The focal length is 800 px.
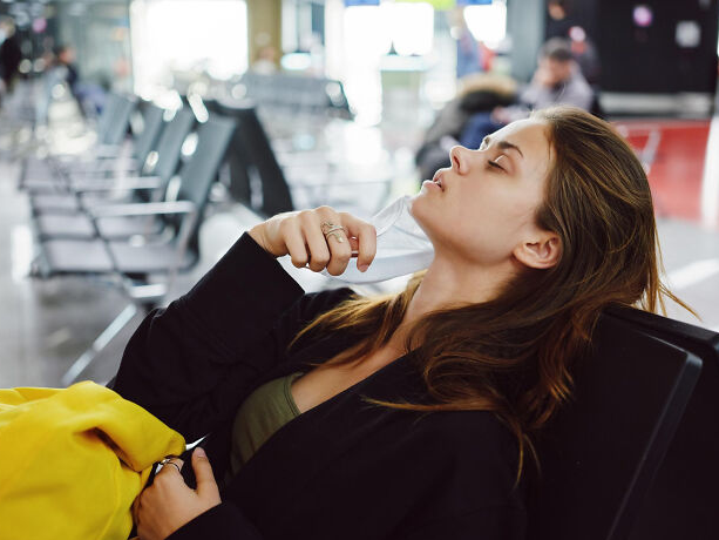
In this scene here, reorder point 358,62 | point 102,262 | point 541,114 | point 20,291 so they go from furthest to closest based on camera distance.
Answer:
point 358,62
point 20,291
point 102,262
point 541,114

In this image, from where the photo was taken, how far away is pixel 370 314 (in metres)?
1.34

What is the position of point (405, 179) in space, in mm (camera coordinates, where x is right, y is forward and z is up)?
(450, 7812, 893)

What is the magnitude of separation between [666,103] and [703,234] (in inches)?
657

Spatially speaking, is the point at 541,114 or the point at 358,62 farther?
the point at 358,62

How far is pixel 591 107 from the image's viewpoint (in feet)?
19.5

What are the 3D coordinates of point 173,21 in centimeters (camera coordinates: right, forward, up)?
(-470, 2015, 626)

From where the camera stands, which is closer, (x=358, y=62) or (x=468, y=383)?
(x=468, y=383)

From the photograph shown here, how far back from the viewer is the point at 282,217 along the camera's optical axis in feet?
4.06

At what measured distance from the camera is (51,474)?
943 mm

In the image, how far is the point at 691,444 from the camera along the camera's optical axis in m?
0.94

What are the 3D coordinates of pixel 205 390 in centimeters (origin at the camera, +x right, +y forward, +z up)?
(-24, 127, -19)

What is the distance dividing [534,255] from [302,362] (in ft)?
1.34

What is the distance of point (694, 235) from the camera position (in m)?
5.30

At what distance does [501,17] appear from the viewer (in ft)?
64.6

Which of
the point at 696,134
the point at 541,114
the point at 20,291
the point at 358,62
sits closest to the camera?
the point at 541,114

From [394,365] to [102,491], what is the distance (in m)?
0.41

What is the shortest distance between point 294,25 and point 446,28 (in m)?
4.62

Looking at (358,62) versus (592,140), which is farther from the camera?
(358,62)

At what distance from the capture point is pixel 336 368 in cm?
127

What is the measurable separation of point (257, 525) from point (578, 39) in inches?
326

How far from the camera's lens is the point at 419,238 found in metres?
1.39

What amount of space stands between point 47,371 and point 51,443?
2.28 metres
